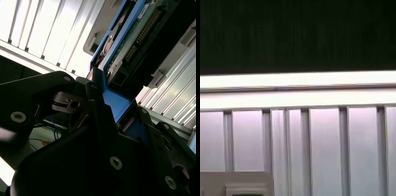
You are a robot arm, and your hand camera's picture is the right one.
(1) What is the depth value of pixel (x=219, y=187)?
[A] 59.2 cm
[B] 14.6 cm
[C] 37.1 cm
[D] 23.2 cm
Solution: [C]
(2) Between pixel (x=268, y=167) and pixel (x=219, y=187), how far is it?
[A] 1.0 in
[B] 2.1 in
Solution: [B]
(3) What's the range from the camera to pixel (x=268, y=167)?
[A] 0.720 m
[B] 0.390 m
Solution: [B]
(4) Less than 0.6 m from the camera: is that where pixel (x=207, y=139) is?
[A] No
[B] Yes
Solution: [B]
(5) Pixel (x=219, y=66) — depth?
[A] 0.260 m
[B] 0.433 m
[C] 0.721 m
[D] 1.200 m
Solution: [D]
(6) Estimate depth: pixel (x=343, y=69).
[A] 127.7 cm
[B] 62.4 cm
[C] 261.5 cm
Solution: [A]
